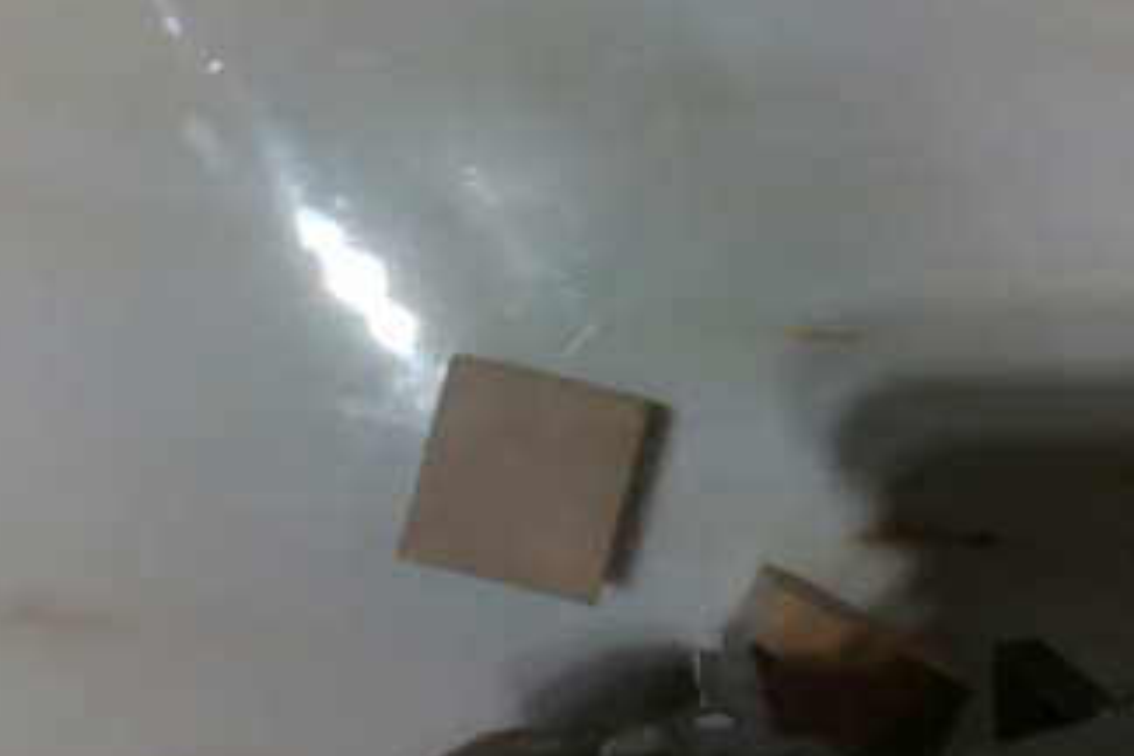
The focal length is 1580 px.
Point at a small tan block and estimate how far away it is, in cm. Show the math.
Location: (537, 435)
Edge pixels: (500, 578), (554, 374)
Size in pixels = √((554 − 500)² + (578 − 374)²) = 211 px
Real size ≈ 2.9 cm
Depth = focal length × real size ÷ size in pixels = 1580 × 2.9 ÷ 211 = 21.7 cm
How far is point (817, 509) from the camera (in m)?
0.248
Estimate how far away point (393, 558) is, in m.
0.249
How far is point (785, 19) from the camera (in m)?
0.249
